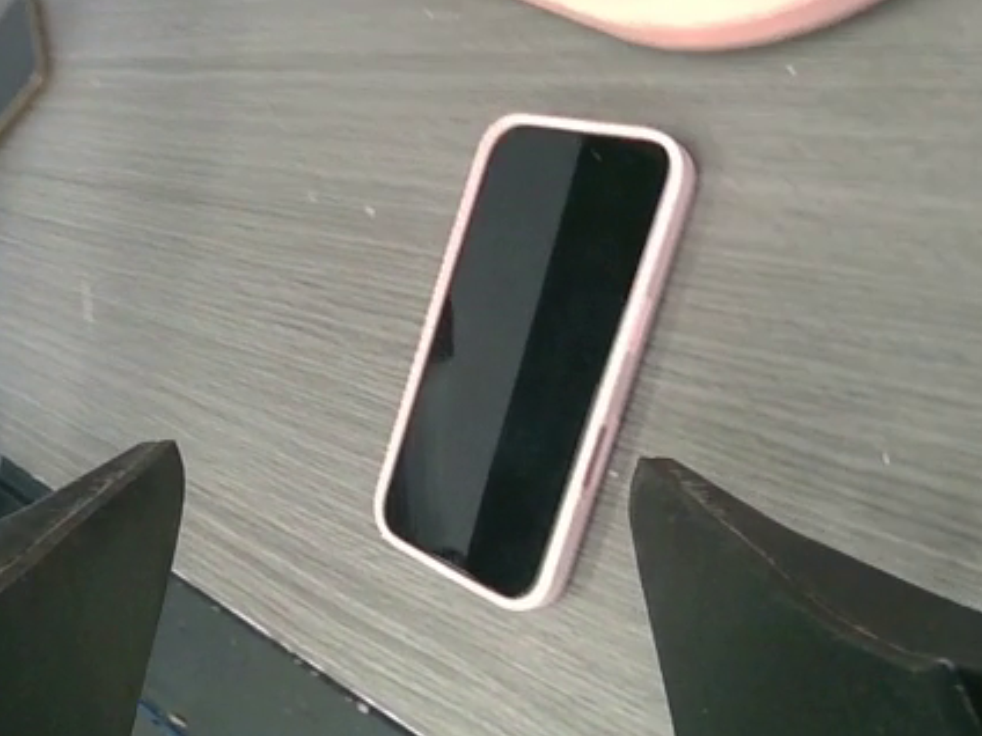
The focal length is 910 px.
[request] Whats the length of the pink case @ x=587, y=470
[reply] 149 mm.
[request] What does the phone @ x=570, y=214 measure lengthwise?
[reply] 149 mm.
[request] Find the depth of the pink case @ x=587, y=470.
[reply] 265 mm.
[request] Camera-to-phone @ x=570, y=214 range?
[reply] 279 mm.
